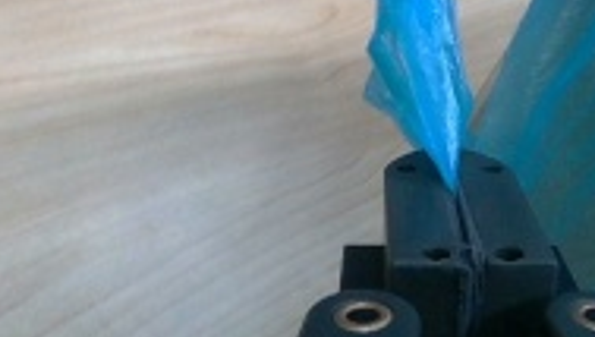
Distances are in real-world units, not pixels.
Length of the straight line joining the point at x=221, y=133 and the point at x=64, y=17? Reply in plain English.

Straight-line distance, the point at x=221, y=133 to the point at x=64, y=17: 8.7 centimetres.

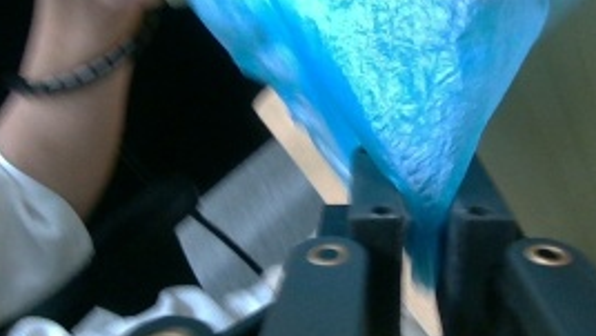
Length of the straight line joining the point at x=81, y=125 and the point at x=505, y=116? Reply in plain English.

Straight-line distance, the point at x=81, y=125 to the point at x=505, y=116: 35.4 centimetres.

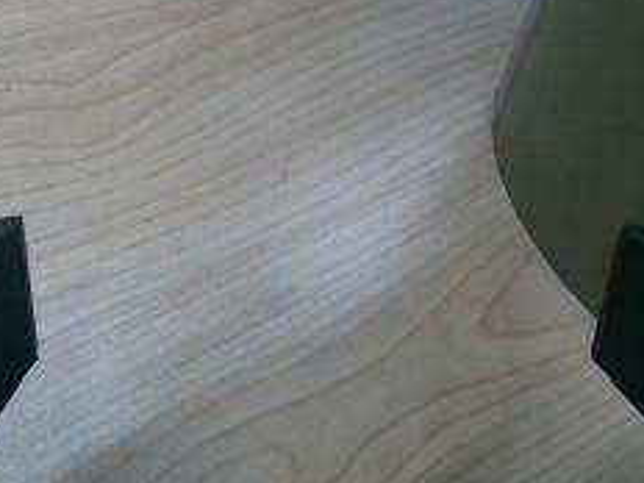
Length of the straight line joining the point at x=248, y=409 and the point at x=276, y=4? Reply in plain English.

Straight-line distance, the point at x=248, y=409 to the point at x=276, y=4: 14.1 centimetres.

